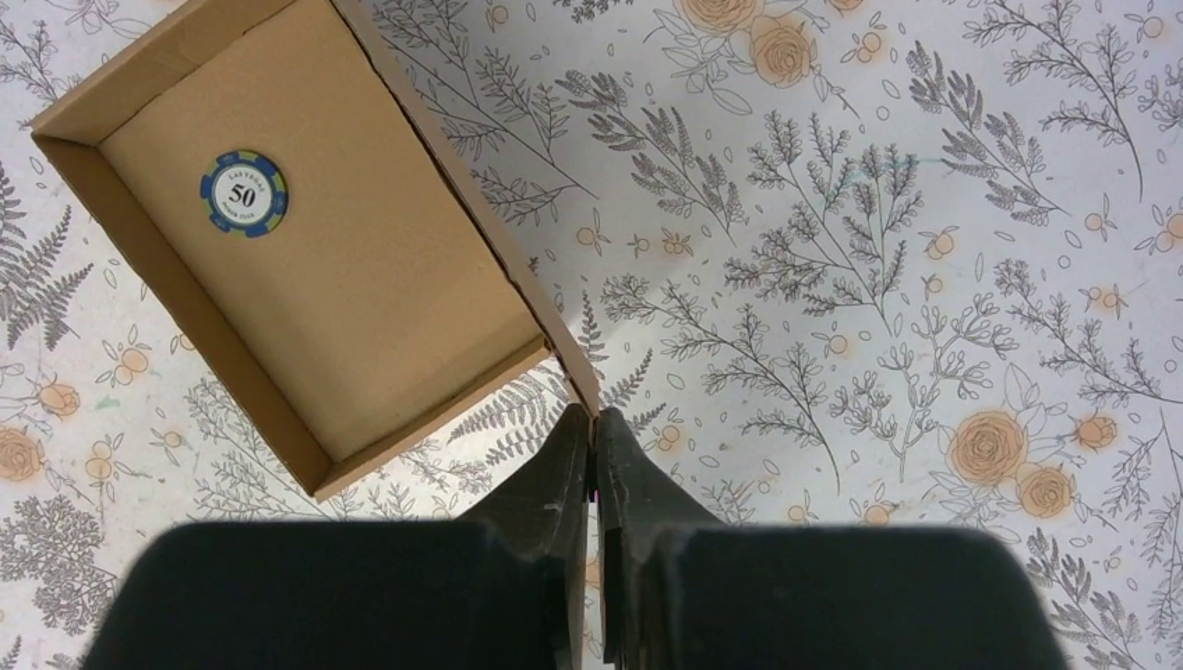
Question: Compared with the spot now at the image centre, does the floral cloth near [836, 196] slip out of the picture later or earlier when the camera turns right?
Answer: Later.

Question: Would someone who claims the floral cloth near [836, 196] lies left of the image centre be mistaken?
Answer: Yes.

